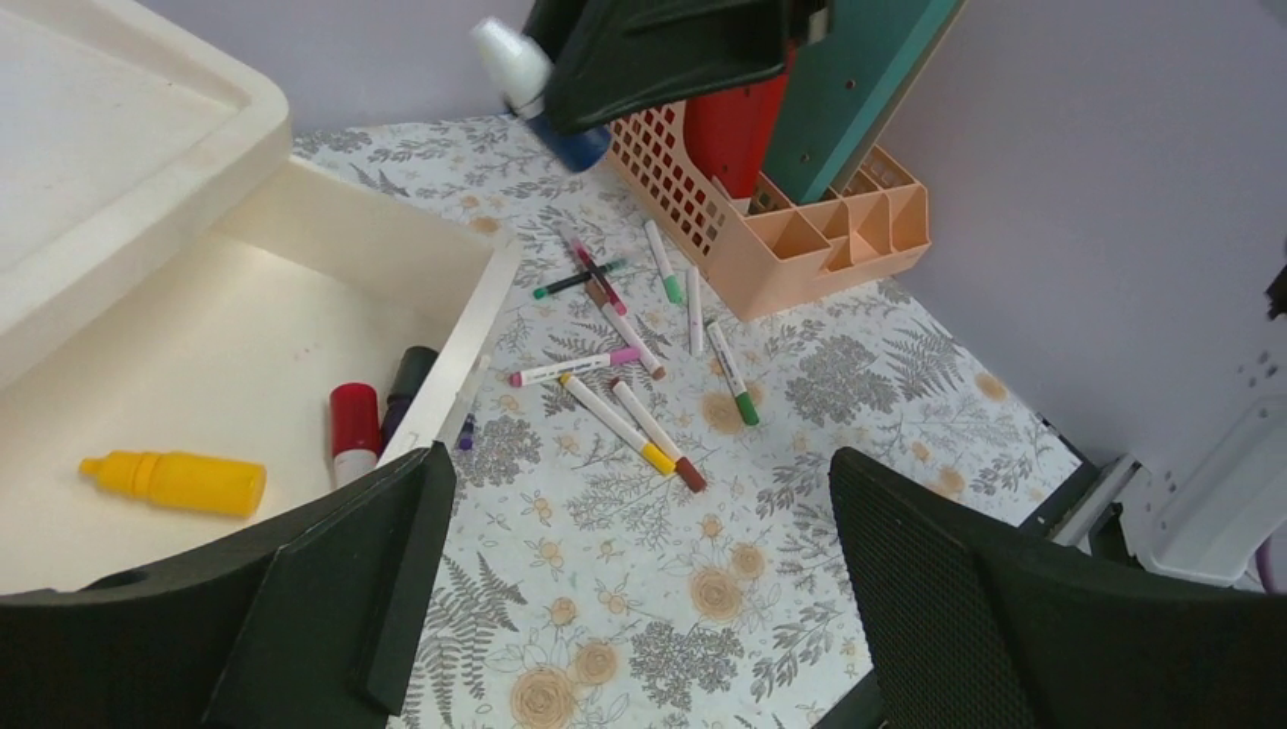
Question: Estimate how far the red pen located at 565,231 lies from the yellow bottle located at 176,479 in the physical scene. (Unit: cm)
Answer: 48.9 centimeters

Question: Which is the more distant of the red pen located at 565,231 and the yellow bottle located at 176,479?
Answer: the red pen

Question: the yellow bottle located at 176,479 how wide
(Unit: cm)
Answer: 2.1 centimeters

